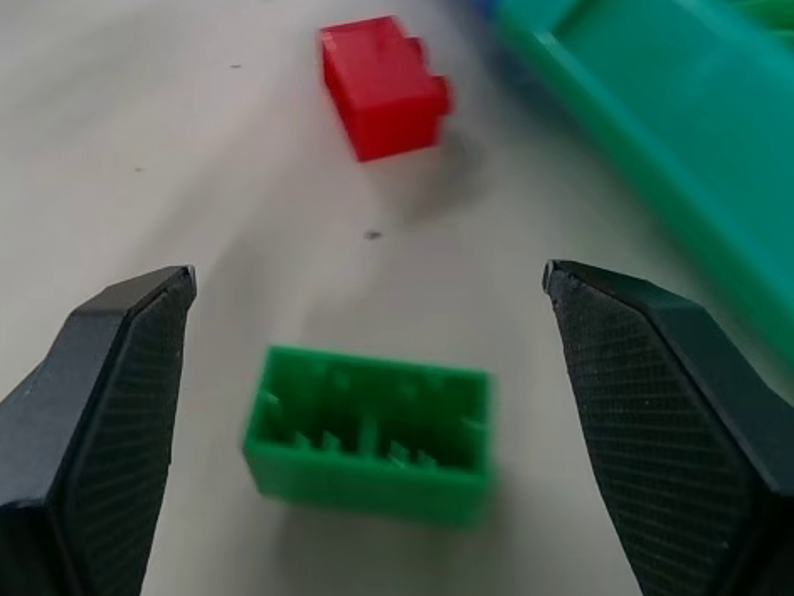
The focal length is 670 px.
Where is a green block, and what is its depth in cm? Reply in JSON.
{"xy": [352, 433], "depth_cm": 10.2}
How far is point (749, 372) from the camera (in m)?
0.066
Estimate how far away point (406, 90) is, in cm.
14.5
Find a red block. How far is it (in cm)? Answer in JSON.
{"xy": [392, 105], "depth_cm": 14.4}
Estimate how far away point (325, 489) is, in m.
0.099
